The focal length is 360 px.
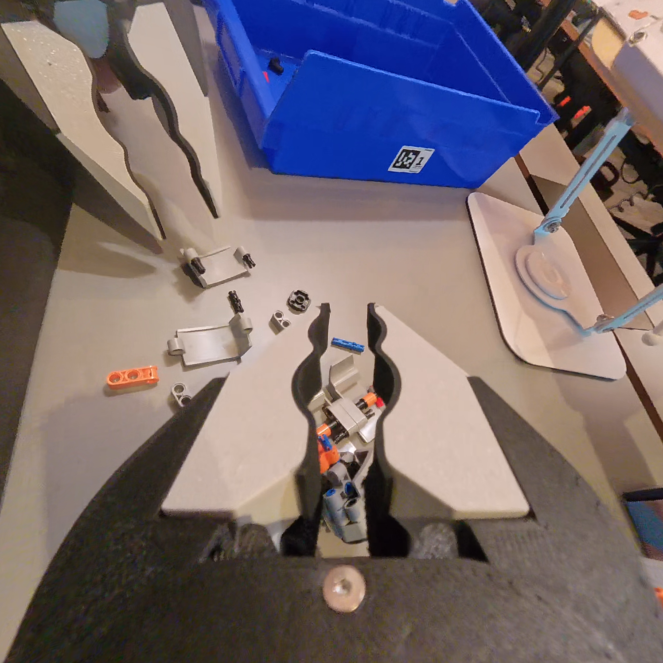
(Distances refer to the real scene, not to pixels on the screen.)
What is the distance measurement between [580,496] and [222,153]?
1.091 ft

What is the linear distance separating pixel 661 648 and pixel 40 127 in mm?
340

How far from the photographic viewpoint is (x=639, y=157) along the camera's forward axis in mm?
1530

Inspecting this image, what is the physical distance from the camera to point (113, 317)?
211 mm

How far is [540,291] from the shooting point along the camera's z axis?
36.6 cm

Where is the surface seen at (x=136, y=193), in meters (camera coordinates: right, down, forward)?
(-0.105, -0.074, 0.201)

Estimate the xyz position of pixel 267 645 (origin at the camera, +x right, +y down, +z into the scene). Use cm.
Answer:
(-0.8, 3.9, 4.3)

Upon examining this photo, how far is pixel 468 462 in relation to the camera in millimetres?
70

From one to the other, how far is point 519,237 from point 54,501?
464 mm

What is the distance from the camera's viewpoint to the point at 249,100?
0.286 meters

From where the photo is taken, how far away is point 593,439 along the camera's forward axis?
300 millimetres

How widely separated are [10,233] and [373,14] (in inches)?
16.80

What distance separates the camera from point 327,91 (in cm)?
25.5

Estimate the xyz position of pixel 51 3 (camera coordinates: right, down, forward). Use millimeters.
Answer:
(-125, -147, 172)

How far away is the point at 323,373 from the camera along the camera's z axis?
0.790ft

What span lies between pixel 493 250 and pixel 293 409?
1.200 ft

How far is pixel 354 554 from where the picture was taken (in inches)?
7.61
